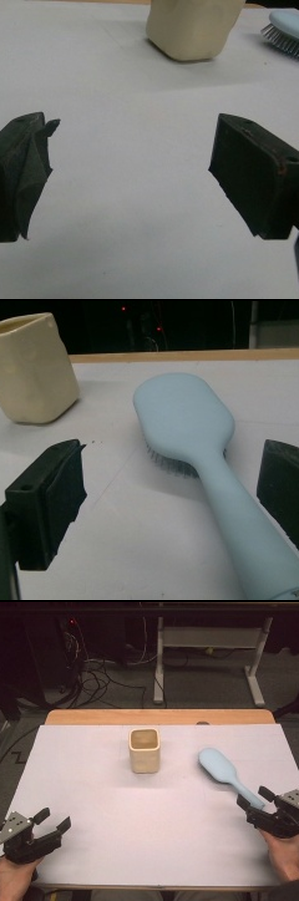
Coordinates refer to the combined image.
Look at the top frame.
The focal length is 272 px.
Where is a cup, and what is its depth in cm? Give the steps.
Pixel: (192, 29)
Opposite edges: (146, 31), (231, 31)
Size in the image = 231 - 146 = 85 px
Actual size ≈ 9.8 cm
Distance from the camera = focal length * actual size / size in the image = 272 * 9.8 / 85 = 31.4 cm
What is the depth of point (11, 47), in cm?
27.7
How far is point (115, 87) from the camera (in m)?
0.26
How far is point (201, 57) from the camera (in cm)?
32.1
